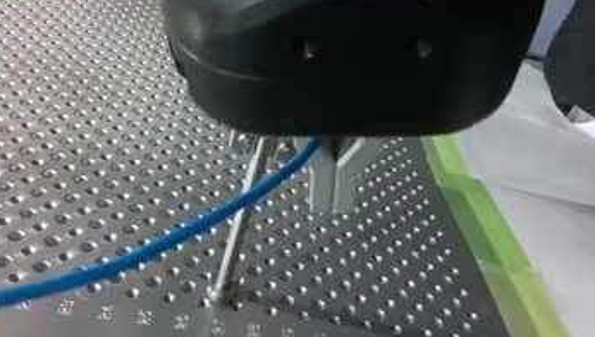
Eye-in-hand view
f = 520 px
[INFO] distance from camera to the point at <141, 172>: 14.9 inches
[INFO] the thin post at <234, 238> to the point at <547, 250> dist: 11.6 inches
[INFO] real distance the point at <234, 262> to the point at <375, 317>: 3.9 inches
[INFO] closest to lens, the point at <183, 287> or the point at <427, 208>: the point at <183, 287>
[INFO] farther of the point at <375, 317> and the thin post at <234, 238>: the point at <375, 317>
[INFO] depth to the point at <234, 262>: 11.5 inches
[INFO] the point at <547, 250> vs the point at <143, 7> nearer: the point at <547, 250>
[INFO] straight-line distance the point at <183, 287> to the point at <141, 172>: 4.3 inches
